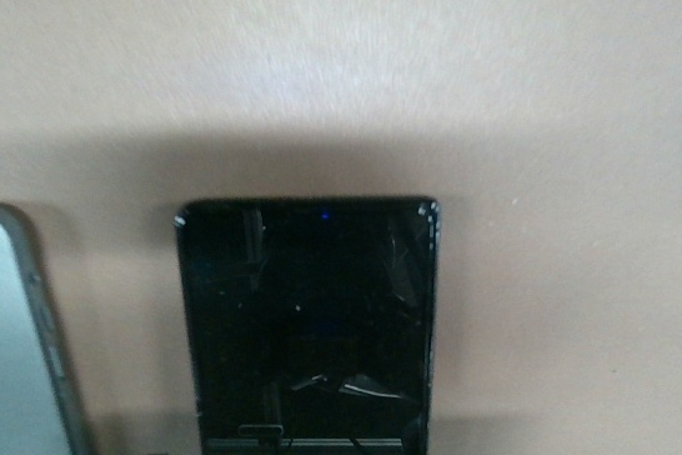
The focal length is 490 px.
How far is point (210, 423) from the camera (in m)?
0.14
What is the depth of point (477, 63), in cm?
12.7
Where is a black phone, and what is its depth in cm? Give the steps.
Location: (311, 291)
Endpoints: (196, 394), (430, 394)
Size in the image = 430 - 196 = 234 px
True size ≈ 6.9 cm
Depth = focal length × true size / size in the image = 490 × 6.9 / 234 = 14.4 cm
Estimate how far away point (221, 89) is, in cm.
12.7
